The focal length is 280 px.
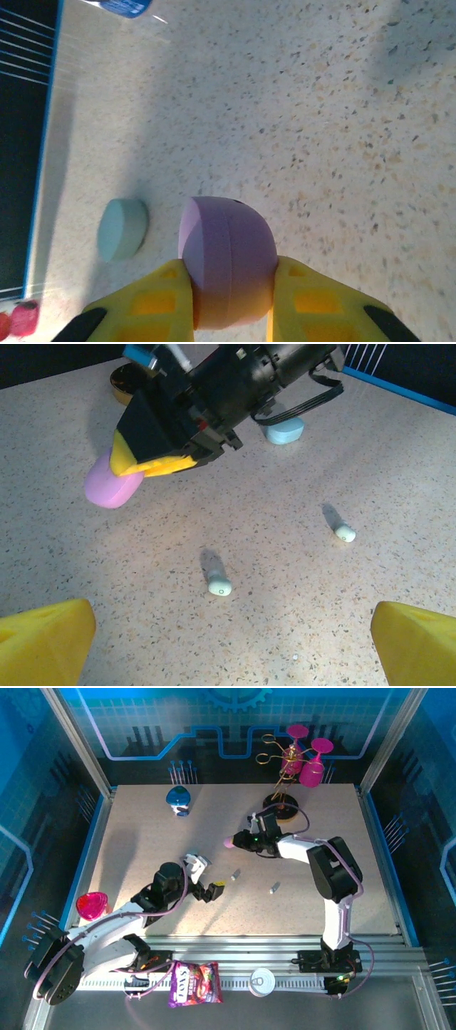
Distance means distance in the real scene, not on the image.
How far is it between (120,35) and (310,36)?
0.252 metres

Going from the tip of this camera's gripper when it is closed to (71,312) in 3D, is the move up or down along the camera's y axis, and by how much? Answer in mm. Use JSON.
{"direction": "down", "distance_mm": 140}

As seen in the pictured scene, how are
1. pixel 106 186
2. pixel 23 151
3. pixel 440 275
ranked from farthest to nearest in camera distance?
pixel 23 151, pixel 106 186, pixel 440 275

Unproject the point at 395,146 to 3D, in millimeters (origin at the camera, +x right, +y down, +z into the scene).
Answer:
(67, -11, 111)

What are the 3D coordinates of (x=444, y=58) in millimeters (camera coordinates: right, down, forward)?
(80, -43, 102)

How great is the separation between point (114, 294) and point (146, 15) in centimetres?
27.8

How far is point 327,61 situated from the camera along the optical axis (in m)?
0.135

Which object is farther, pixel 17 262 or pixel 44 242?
pixel 17 262

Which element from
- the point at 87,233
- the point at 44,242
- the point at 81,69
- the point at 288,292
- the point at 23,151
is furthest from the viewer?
the point at 23,151

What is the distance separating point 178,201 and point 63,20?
488 mm

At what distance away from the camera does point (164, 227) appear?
21.9 centimetres

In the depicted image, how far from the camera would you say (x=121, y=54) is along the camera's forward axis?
30.7 cm

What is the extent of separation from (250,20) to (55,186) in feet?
1.362

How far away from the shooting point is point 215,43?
195 mm

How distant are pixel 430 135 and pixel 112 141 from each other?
28.4 cm

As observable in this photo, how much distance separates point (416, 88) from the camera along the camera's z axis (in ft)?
0.353

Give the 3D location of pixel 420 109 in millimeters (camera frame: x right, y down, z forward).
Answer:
(74, -25, 106)

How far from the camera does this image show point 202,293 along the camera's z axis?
73 mm

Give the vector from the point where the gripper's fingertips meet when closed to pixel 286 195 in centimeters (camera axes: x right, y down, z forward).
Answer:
(2.9, -2.3, 5.2)

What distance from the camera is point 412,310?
0.337ft

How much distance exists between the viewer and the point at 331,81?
0.133 m

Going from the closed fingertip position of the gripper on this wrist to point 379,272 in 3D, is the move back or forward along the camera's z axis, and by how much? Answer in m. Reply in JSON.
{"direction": "forward", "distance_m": 0.019}

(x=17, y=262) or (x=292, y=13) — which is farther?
(x=17, y=262)

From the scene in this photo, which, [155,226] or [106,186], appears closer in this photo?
[155,226]

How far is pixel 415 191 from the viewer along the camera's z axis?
105 millimetres

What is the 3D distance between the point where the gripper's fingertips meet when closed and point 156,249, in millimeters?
148

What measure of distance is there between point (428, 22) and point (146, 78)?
22.0 centimetres
